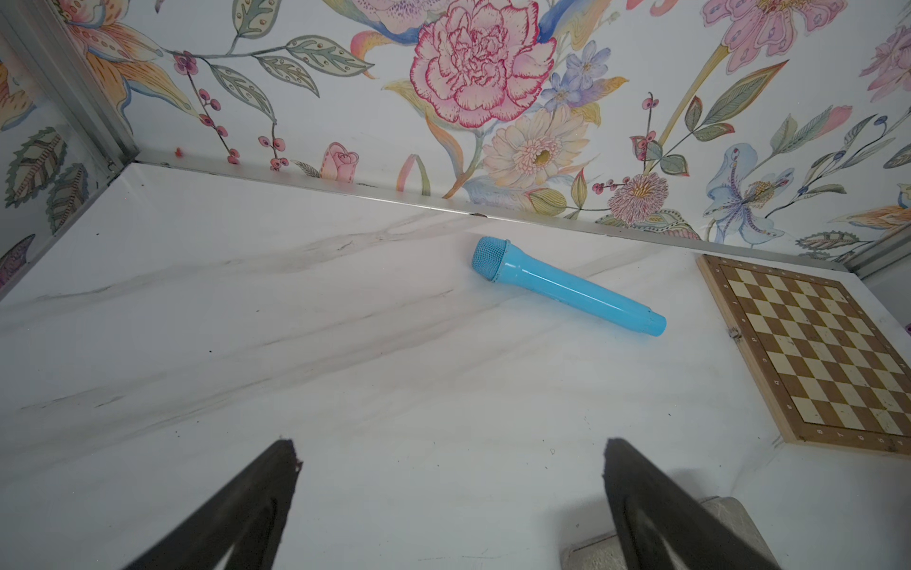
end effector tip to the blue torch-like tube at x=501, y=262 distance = 27cm
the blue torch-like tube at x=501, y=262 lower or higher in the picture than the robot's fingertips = higher
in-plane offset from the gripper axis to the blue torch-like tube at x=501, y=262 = 5cm to the right; 5cm down
